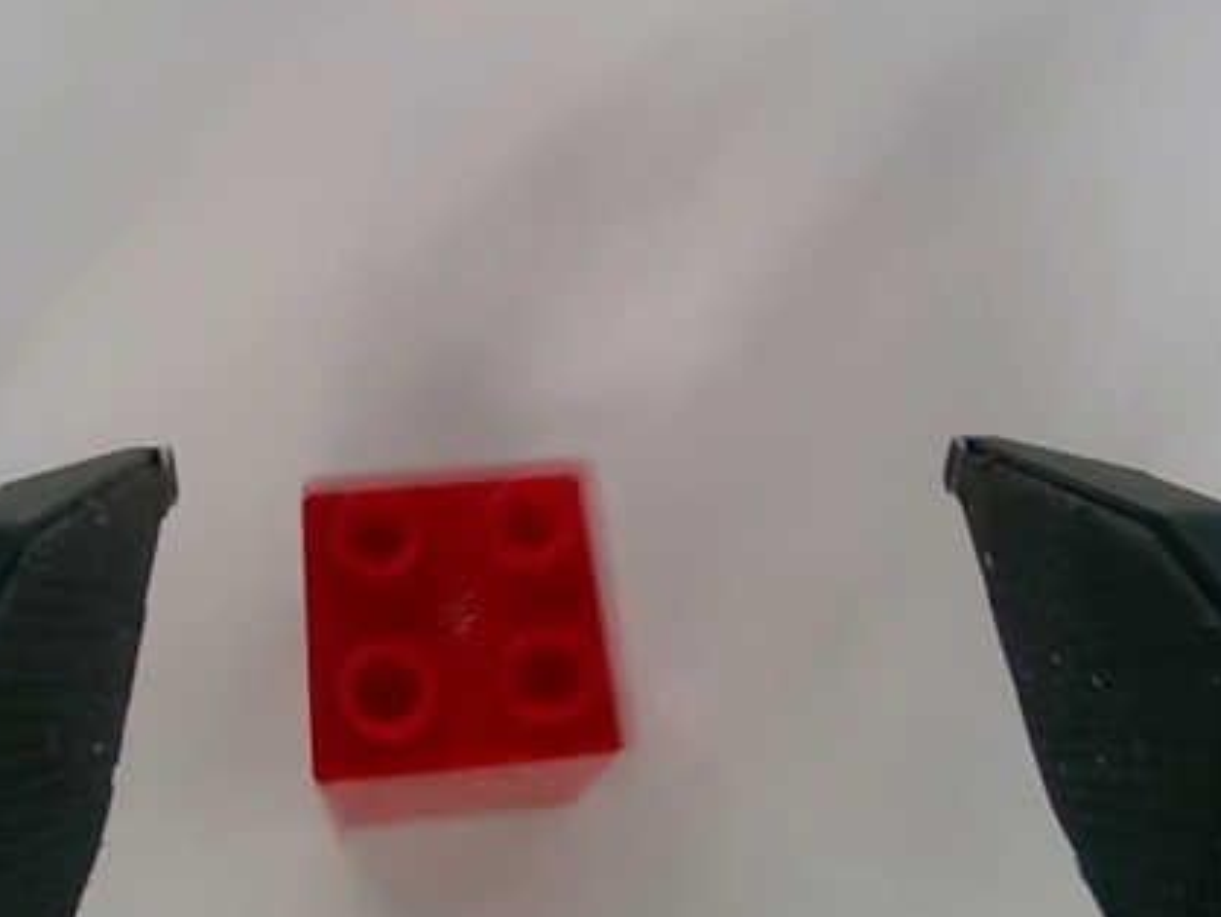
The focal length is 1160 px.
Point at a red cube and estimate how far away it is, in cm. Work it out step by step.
Position in the image: (457, 635)
Edges: (311, 654), (606, 634)
Span in pixels = √((606 - 311)² + (654 - 634)²) = 296 px
Real span ≈ 3.1 cm
Distance = focal length × real span / span in pixels = 1160 × 3.1 / 296 = 12.1 cm
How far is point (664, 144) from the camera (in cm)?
19.8
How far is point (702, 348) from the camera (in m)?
0.178
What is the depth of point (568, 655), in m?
0.120
